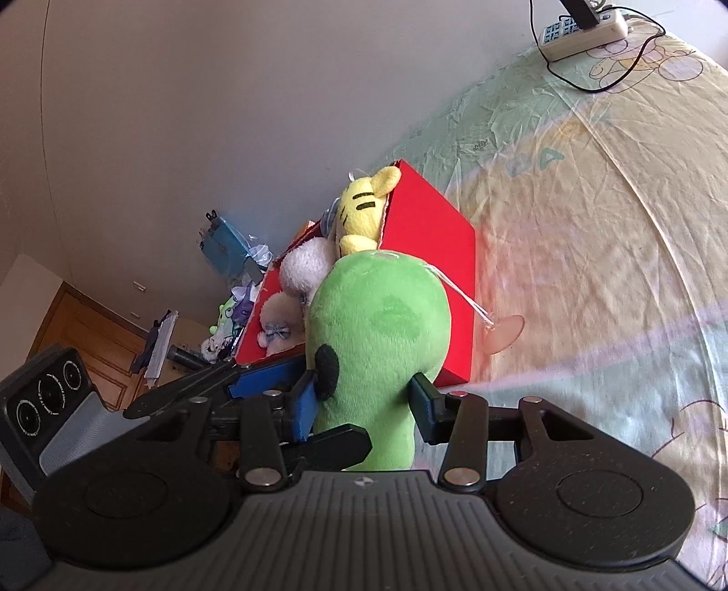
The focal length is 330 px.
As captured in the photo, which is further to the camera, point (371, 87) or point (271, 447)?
point (371, 87)

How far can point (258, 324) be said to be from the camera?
49.0 centimetres

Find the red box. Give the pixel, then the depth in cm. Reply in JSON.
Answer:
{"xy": [452, 261], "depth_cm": 33.0}

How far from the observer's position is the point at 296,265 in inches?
13.55

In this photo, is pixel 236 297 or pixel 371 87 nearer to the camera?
pixel 371 87

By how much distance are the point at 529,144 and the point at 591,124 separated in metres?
0.09

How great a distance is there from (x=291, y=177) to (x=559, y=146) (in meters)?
0.74

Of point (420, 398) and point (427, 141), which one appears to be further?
point (427, 141)

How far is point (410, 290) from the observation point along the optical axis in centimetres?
14.3

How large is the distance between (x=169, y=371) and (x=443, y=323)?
4.616 ft

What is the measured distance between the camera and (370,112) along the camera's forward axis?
70.0 centimetres

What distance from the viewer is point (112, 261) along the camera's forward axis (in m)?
1.53

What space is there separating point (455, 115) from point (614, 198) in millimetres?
446

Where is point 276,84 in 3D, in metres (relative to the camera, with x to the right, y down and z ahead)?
(-0.206, -0.492, 0.664)

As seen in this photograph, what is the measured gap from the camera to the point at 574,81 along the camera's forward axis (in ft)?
1.13

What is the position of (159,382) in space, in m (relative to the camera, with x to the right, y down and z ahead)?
(-0.861, 0.362, 1.211)

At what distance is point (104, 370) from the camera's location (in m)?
2.11

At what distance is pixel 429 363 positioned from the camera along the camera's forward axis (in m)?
0.14
